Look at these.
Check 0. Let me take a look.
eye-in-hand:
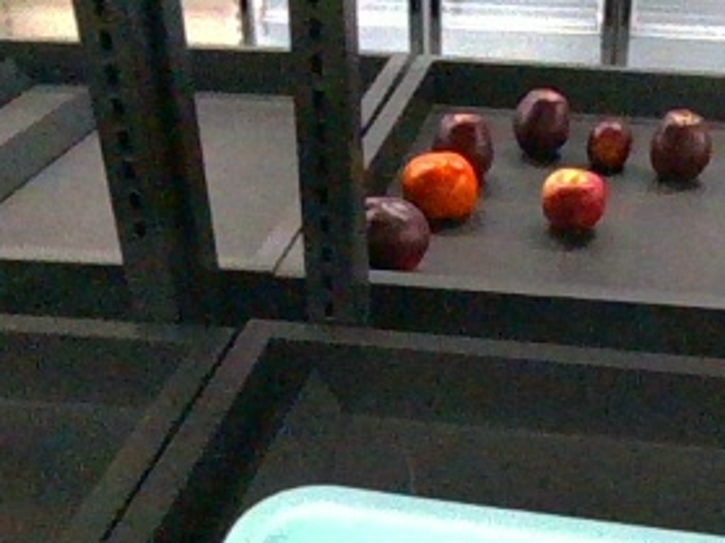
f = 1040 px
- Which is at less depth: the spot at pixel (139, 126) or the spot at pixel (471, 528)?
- The spot at pixel (471, 528).
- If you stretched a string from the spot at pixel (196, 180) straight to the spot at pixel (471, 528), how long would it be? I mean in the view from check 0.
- 51.8 centimeters.
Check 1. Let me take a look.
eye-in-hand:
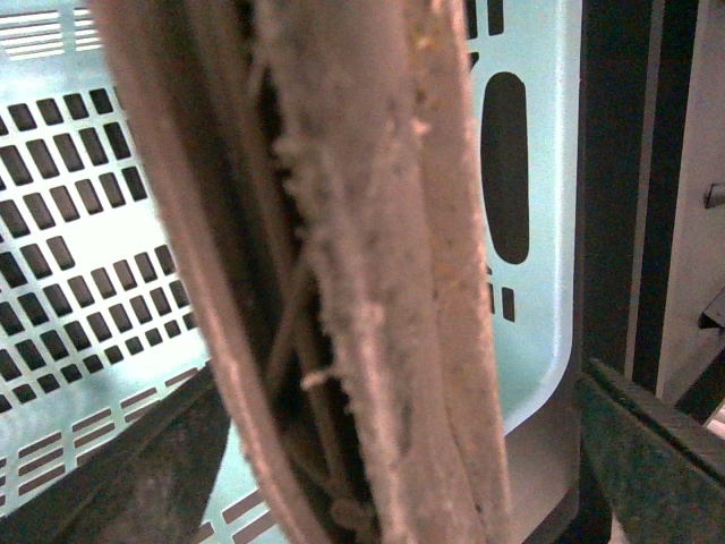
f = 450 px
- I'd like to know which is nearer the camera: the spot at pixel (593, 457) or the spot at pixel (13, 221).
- The spot at pixel (593, 457).
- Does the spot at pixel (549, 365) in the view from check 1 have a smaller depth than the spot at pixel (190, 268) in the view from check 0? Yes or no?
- Yes.
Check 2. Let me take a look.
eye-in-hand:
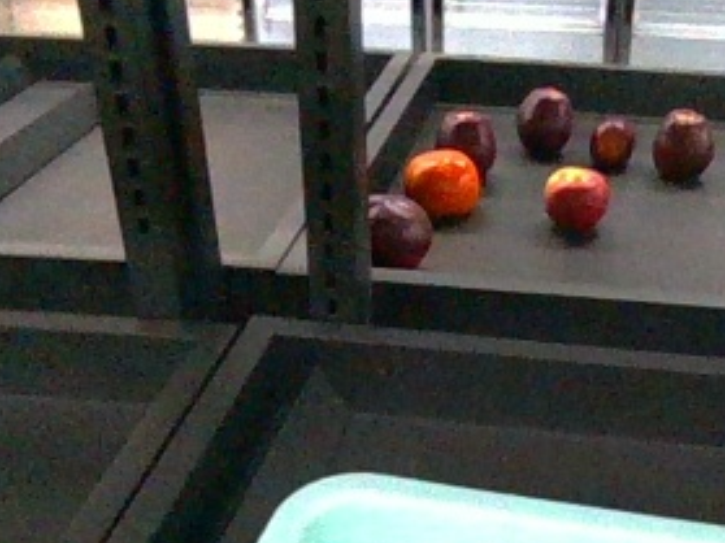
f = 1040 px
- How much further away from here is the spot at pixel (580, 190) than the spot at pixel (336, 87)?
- 43.2 centimeters.
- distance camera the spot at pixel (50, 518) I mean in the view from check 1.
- 5.7 centimeters.
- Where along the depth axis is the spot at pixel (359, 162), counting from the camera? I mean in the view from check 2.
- 83.2 centimeters.
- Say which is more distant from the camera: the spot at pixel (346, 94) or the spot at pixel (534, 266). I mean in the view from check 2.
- The spot at pixel (534, 266).
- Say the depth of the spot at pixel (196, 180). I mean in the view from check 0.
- 90.7 centimeters.
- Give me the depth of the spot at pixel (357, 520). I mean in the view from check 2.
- 47.9 centimeters.
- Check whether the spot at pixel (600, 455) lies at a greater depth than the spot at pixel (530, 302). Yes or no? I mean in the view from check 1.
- No.
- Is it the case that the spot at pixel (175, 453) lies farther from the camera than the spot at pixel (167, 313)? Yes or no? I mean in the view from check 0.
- No.
